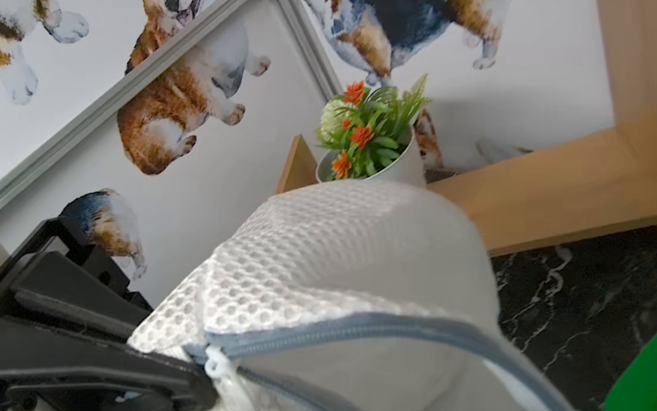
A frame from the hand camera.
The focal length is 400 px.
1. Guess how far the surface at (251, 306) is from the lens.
0.108 m.
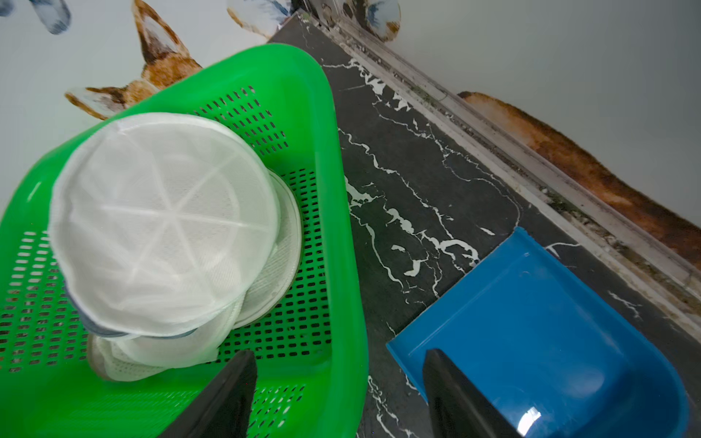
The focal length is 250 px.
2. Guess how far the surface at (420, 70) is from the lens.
0.262 m.
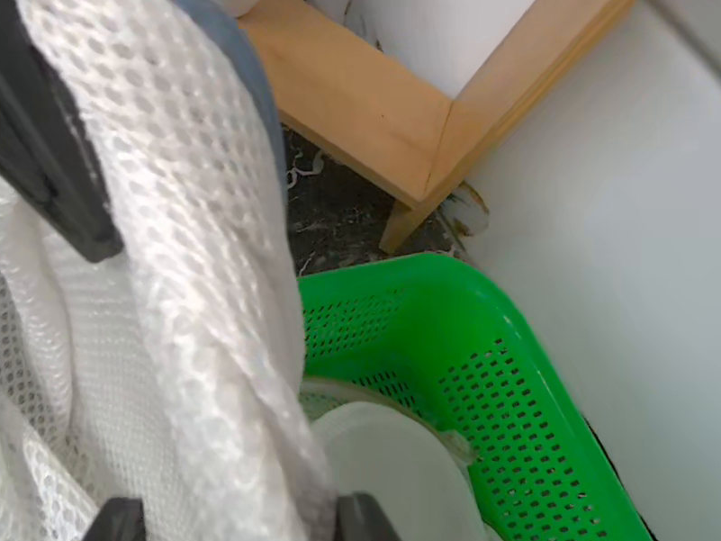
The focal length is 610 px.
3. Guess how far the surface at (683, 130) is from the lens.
0.494 m.
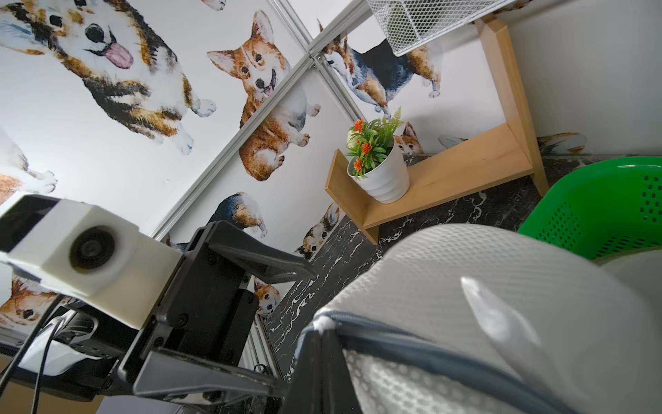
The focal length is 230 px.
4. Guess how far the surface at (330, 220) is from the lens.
0.882 m.
